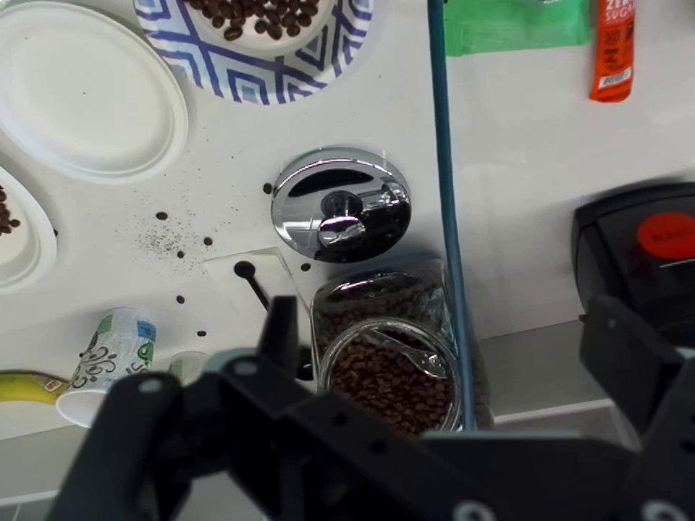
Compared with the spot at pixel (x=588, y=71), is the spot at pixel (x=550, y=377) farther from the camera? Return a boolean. True
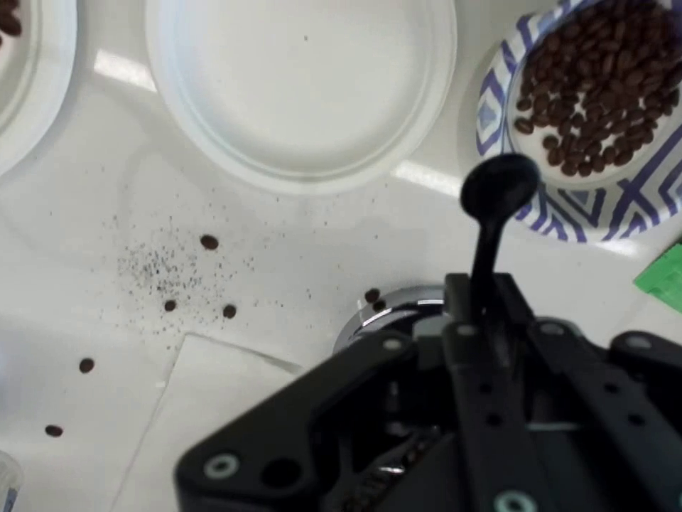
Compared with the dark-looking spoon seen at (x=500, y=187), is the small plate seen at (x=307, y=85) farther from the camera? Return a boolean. True
